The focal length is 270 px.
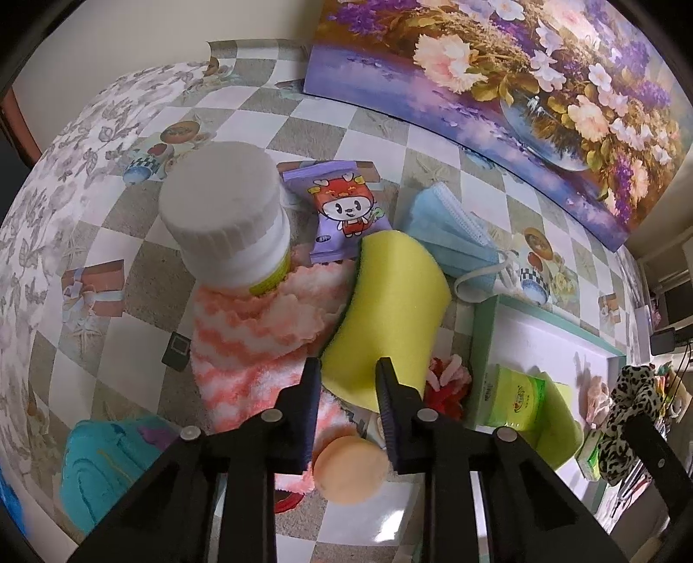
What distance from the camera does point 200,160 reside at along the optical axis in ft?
0.286

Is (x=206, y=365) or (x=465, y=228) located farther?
(x=465, y=228)

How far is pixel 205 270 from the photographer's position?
10.1cm

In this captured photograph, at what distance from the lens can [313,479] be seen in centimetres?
13.1

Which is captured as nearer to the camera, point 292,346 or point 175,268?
point 292,346

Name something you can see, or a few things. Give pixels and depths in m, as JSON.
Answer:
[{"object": "worktop", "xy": [143, 277], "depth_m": 0.163}, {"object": "yellow sponge", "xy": [390, 312], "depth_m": 0.130}, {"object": "pink-and-white sock", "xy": [251, 342], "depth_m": 0.116}]

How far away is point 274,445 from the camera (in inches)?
2.67

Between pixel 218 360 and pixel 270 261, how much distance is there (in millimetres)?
55

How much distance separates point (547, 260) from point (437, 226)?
0.562ft

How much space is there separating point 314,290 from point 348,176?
0.286ft

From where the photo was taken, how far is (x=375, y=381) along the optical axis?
0.122 metres

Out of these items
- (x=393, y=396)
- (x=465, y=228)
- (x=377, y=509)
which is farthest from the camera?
(x=465, y=228)

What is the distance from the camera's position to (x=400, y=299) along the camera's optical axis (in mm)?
134

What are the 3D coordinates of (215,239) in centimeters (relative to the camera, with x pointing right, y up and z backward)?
(-4.5, 2.0, -8.3)

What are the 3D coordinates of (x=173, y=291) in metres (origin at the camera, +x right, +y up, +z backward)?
(-0.126, 0.005, -0.166)

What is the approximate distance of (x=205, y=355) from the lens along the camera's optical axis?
4.67 inches

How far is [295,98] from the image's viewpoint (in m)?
0.249

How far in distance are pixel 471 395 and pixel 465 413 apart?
1.4 centimetres
